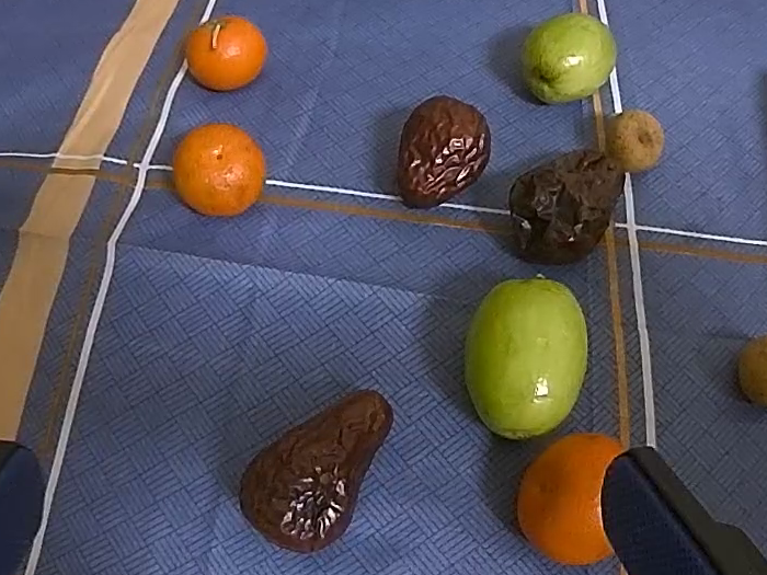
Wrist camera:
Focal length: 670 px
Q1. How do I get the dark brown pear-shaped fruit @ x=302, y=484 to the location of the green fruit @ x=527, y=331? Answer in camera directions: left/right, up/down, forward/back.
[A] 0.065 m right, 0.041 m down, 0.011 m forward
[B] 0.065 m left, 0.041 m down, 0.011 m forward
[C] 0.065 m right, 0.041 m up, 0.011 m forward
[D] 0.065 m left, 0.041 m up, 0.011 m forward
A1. C

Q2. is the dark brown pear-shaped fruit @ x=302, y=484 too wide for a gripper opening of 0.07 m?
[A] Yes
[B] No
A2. B

